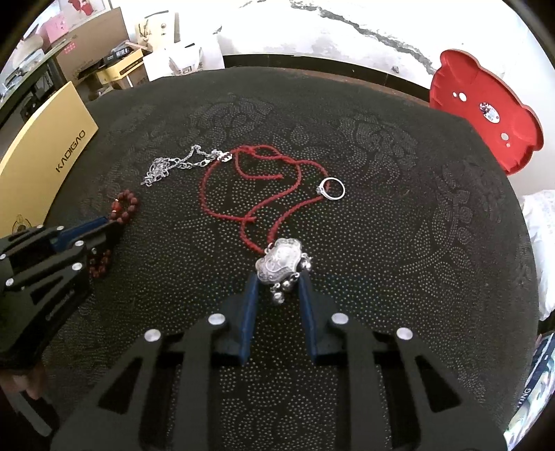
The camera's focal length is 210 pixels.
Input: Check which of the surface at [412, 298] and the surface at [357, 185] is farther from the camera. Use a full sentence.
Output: Between the surface at [357, 185] and the surface at [412, 298], the one that lies farther from the camera is the surface at [357, 185].
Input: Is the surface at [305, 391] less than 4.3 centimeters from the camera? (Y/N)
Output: N.
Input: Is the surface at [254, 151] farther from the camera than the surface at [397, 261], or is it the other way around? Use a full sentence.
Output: Between the surface at [254, 151] and the surface at [397, 261], the object deeper in the scene is the surface at [254, 151].
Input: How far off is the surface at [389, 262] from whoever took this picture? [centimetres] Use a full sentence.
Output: The distance between the camera and the surface at [389, 262] comes out to 13.2 centimeters.
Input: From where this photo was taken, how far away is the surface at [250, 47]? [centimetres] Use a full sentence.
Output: From the viewpoint of this photo, the surface at [250, 47] is 103.3 centimeters away.
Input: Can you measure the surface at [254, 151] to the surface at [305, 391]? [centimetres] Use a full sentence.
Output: From the surface at [254, 151] to the surface at [305, 391] it is 17.7 centimeters.
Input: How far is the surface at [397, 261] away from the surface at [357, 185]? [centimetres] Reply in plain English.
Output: Straight-line distance, the surface at [397, 261] to the surface at [357, 185]: 6.8 centimeters.
